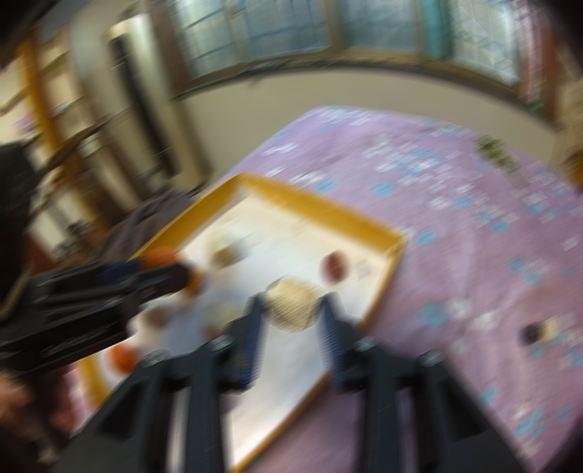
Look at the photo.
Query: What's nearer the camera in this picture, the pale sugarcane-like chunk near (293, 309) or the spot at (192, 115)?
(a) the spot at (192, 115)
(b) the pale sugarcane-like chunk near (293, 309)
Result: (b) the pale sugarcane-like chunk near (293, 309)
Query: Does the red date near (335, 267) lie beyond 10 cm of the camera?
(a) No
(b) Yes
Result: (b) Yes
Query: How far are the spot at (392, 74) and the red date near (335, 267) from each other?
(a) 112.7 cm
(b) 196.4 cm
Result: (a) 112.7 cm
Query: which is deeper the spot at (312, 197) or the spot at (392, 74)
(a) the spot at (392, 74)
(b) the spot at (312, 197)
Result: (a) the spot at (392, 74)
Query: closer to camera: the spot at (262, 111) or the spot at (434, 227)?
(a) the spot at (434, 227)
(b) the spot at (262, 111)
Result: (a) the spot at (434, 227)
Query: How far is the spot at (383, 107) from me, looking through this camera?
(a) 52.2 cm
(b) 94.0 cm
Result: (b) 94.0 cm
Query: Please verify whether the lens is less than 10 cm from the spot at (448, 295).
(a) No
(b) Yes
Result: (a) No
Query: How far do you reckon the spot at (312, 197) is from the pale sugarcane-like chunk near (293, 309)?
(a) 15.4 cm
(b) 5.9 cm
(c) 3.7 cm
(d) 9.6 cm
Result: (a) 15.4 cm
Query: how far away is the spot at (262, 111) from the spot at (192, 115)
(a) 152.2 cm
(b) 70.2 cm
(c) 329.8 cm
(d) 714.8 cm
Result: (b) 70.2 cm
